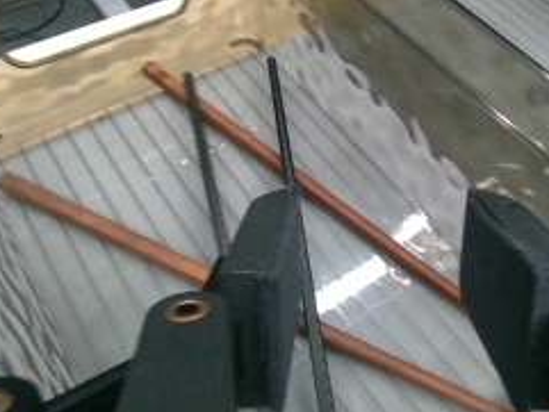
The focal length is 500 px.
Please tell me the depth of the spot at x=527, y=51 as seen from the camera. Use cm. Answer in a sentence. Its depth is about 27.8 cm.
Which of the spot at x=276, y=103 and the spot at x=212, y=240 is at the front, depth-wise? Tell me briefly. The spot at x=212, y=240, by the look of it.
The spot at x=226, y=48 nearer to the lens than the spot at x=310, y=404? (Y/N) N.
Guess how far the black chopstick at pixel x=285, y=142 is from the lens. Use cm. Tell me briefly. 23.8 cm from the camera.
Which one is more in the foreground, the spot at x=408, y=365 or the spot at x=126, y=5? Answer in a sentence. The closer one is the spot at x=408, y=365.
